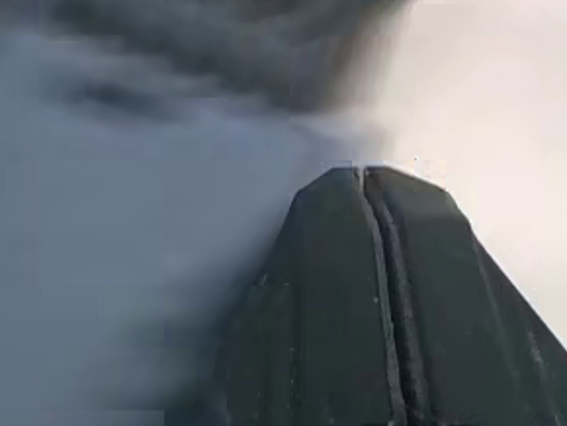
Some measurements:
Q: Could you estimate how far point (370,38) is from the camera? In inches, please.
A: 5.3 in.
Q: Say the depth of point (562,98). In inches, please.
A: 5.6 in.
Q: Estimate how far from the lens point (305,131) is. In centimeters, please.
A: 11.0 cm.
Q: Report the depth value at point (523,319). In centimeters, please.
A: 6.8 cm.
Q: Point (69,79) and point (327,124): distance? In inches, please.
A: 1.5 in.
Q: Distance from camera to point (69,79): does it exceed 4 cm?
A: Yes.
